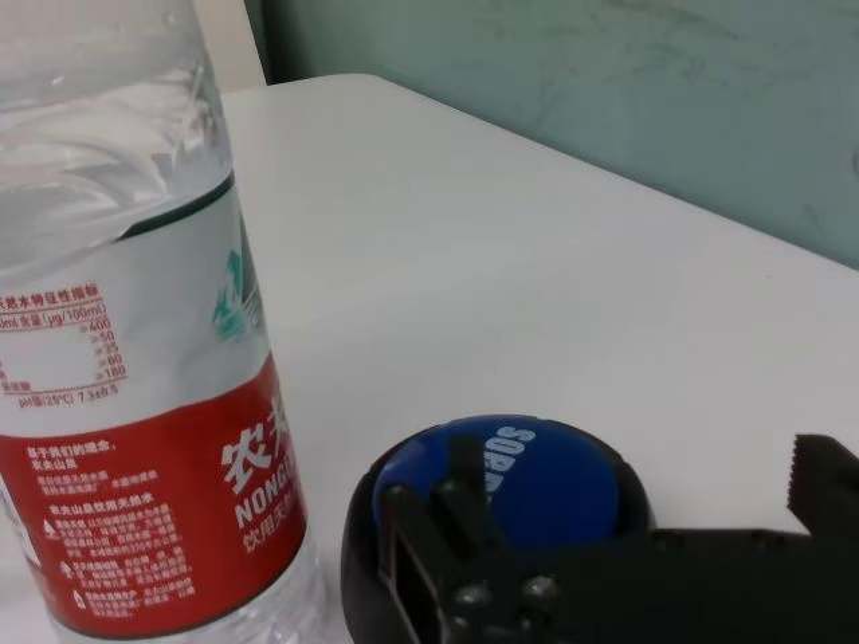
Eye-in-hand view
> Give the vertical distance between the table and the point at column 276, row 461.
64 mm
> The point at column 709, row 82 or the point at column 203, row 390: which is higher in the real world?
The point at column 203, row 390
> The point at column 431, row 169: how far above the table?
0 mm
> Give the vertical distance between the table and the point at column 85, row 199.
134 mm
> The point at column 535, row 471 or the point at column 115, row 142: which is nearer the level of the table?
The point at column 535, row 471
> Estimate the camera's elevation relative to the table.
175 mm
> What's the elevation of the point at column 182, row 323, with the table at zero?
107 mm
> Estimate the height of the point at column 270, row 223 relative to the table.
0 mm
